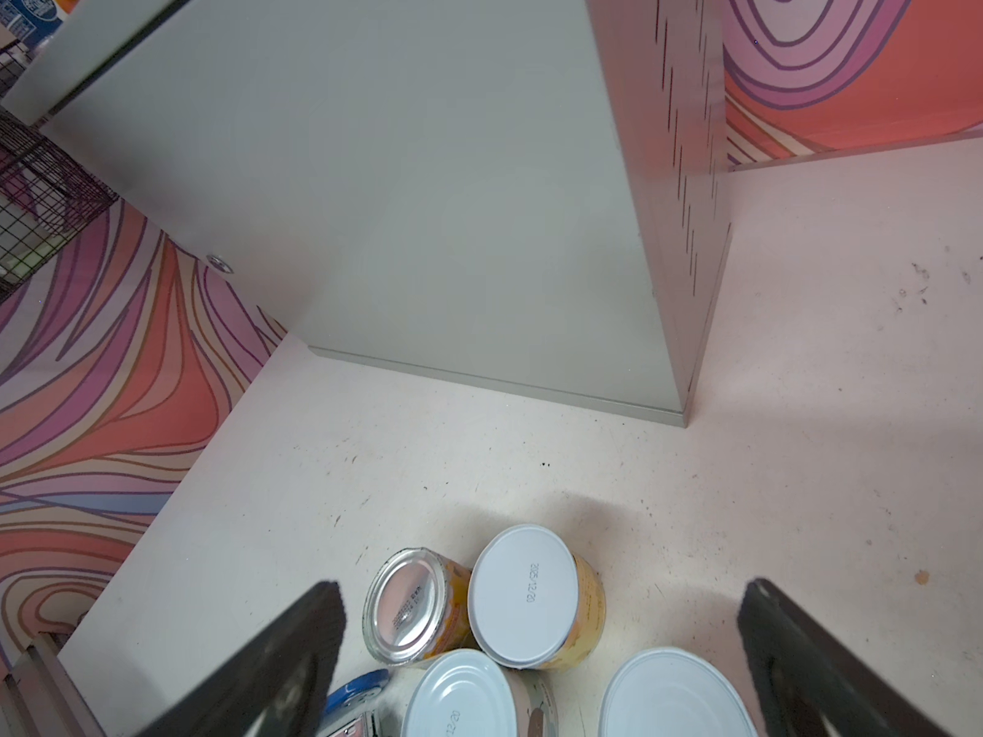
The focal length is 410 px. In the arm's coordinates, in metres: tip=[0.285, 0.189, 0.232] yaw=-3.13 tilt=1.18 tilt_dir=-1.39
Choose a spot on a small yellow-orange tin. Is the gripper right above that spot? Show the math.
Small yellow-orange tin: at (415, 607)
Where the gripper would land: (655, 670)
Error right in the picture: about -0.144 m
Error up in the picture: about 0.037 m
Picture right, in the arm's axes = (cos(yaw), sin(yaw)) = (cos(-3.13), sin(-3.13)) = (-1.000, -0.012)
Picture up, in the arm's axes = (-sin(yaw), cos(yaw)) = (0.012, -1.000)
Move = error right * picture right + error up * picture up = -0.144 * (-1.000, -0.012) + 0.037 * (0.012, -1.000) = (0.144, -0.035) m
New position = tip + move = (0.285, 0.189) + (0.144, -0.035) = (0.429, 0.154) m
Length of the move = sqrt(0.144^2 + (-0.035)^2) = 0.148 m
Lined up (within 0.02 m)? 0.148 >= 0.02, so no
